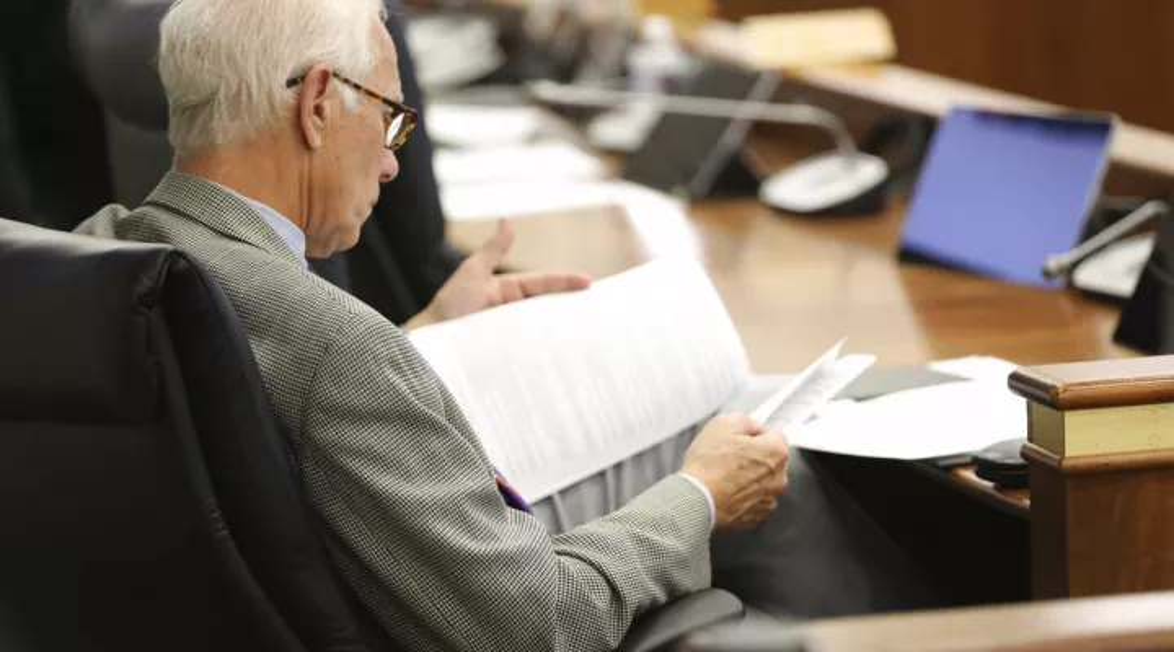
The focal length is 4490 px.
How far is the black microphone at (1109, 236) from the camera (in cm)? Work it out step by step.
Opposite edges: (1043, 275), (1168, 204)
Actual span across the line of sight ~ 13.9 cm
Span in pixels = sqrt((1168 - 1043)**2 + (275 - 204)**2) = 144 px
Distance from the camera = focal length * actual span / span in pixels = 4490 * 13.9 / 144 = 433.4 cm
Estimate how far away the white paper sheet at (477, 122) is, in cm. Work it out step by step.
Opposite edges: (426, 124), (540, 128)
Actual span across the line of sight ~ 17.2 cm
Span in pixels = sqrt((540 - 426)**2 + (128 - 124)**2) = 114 px
Distance from the camera = focal length * actual span / span in pixels = 4490 * 17.2 / 114 = 677.4 cm
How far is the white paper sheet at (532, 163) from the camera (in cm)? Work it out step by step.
Opposite edges: (434, 168), (602, 161)
Actual span across the line of sight ~ 22.1 cm
Span in pixels = sqrt((602 - 434)**2 + (168 - 161)**2) = 168 px
Distance from the camera = focal length * actual span / span in pixels = 4490 * 22.1 / 168 = 590.6 cm
